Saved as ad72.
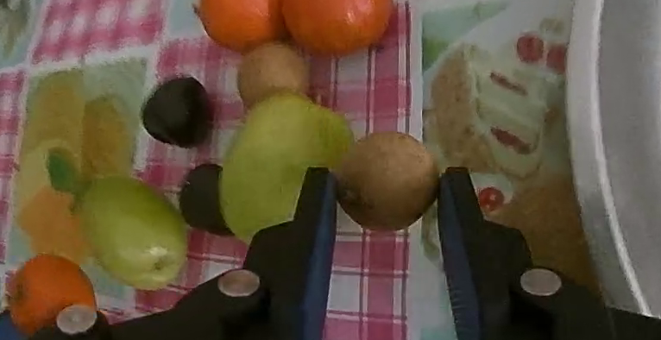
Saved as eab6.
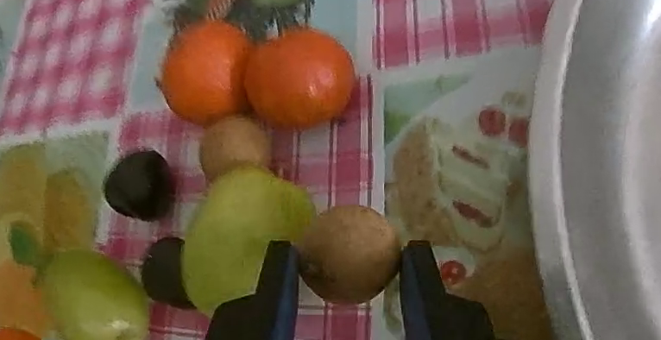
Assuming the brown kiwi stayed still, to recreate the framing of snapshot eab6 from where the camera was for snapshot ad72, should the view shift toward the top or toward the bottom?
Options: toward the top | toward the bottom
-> toward the top
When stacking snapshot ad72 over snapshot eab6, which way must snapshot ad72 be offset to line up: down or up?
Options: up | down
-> down
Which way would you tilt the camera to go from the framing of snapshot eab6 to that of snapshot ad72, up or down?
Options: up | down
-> down
